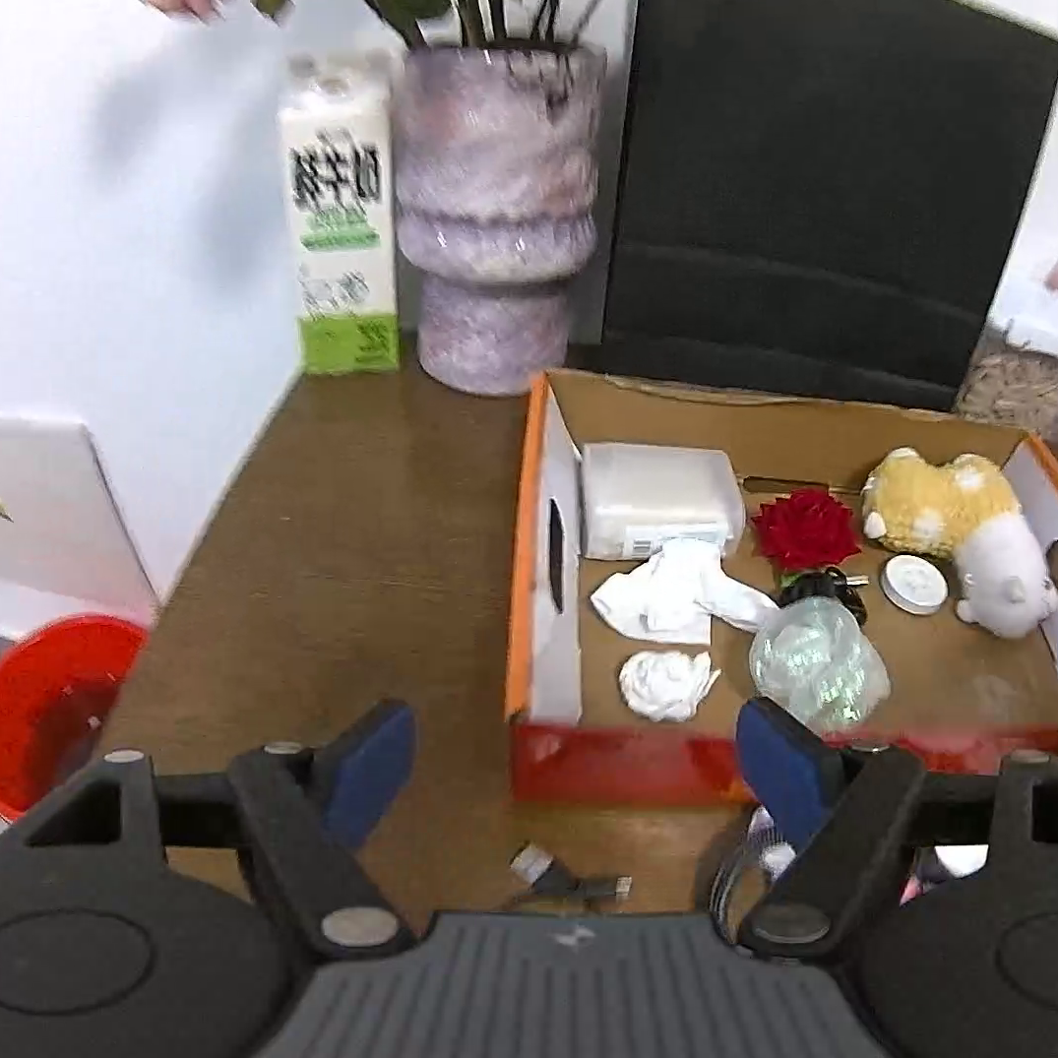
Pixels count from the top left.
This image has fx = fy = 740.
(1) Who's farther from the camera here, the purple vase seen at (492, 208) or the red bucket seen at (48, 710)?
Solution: the red bucket
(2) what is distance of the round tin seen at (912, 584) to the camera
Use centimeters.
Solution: 39.4 cm
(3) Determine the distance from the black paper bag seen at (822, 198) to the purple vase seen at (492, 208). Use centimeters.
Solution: 19.6 cm
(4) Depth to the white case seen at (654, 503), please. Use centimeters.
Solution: 38.3 cm
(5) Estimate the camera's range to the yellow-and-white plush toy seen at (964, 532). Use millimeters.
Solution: 391 mm
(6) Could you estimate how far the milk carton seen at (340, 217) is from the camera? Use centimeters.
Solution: 43.5 cm
